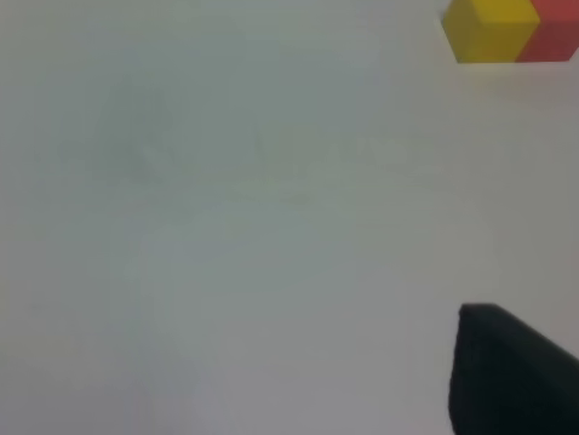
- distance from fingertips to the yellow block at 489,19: 393 mm
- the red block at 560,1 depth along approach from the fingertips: 366 mm
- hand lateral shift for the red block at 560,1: right by 222 mm
